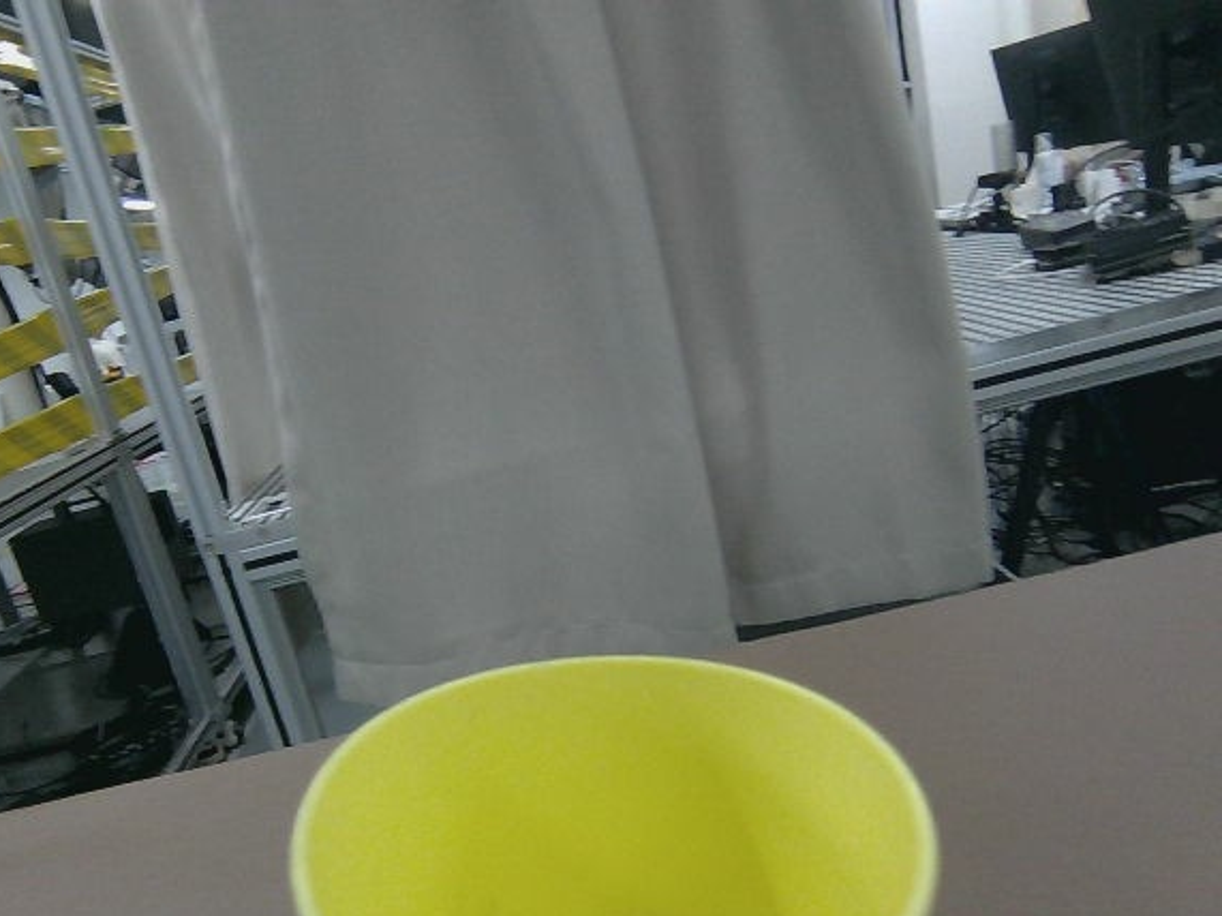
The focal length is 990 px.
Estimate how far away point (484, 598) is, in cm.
107.1
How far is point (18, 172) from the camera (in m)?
2.065
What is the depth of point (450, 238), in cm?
97.7
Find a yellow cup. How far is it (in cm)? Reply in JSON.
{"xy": [602, 840], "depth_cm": 14.6}
